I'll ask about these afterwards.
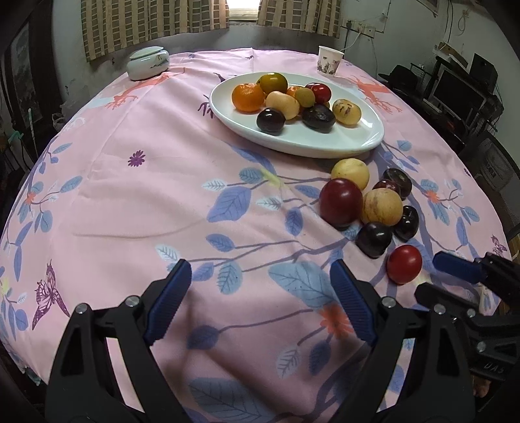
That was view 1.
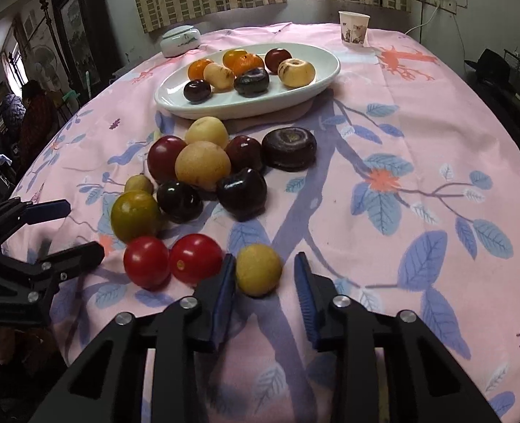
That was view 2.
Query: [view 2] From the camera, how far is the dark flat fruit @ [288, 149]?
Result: 163mm
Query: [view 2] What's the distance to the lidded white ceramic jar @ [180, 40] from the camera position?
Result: 505mm
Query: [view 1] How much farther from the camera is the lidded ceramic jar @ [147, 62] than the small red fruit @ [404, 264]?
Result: 260mm
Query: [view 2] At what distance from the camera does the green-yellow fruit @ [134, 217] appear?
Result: 128mm
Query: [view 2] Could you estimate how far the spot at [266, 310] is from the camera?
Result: 112mm
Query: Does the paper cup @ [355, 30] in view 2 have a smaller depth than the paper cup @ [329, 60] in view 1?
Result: Yes
